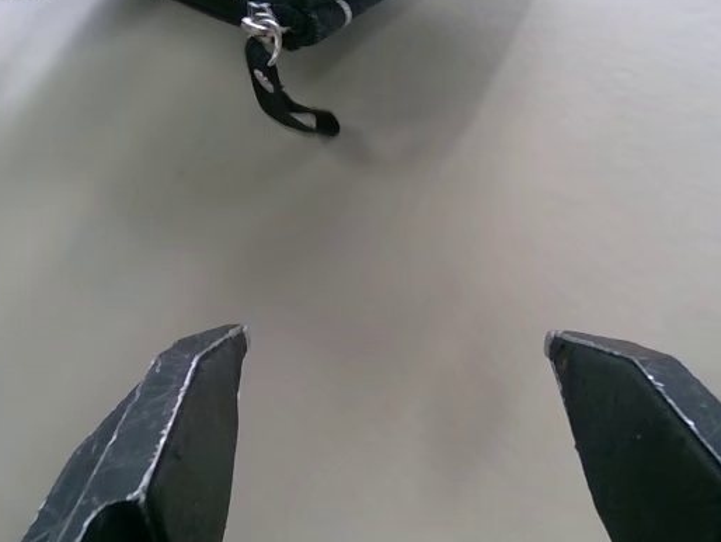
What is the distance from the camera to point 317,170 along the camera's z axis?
7.25 inches

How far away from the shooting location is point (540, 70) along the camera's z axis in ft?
0.576

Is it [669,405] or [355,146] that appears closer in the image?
[669,405]

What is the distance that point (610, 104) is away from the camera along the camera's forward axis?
165mm

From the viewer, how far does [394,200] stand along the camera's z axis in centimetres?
17.2

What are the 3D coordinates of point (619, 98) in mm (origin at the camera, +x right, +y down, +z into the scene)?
(77, -51, 164)

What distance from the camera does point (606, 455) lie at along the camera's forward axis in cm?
8.1

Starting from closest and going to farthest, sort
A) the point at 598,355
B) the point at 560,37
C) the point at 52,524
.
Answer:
1. the point at 52,524
2. the point at 598,355
3. the point at 560,37

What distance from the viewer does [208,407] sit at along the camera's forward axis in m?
0.075

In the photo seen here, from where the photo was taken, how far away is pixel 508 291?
149 mm

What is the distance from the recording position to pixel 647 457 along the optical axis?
0.071m

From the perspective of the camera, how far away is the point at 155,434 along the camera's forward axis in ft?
0.208

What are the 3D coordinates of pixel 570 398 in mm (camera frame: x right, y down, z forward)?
(36, 22, 95)

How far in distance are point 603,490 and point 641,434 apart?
0.014 meters

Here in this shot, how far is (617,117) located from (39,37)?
0.257 meters

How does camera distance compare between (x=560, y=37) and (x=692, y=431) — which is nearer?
(x=692, y=431)

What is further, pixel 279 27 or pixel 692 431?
pixel 279 27

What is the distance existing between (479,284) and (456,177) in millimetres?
37

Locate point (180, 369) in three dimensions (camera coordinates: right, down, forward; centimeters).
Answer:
(-2.4, 1.3, 7.5)

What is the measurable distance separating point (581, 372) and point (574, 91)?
0.361ft

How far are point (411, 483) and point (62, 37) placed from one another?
0.835ft

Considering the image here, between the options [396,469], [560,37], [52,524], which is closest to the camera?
[52,524]

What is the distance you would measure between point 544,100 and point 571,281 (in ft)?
0.200
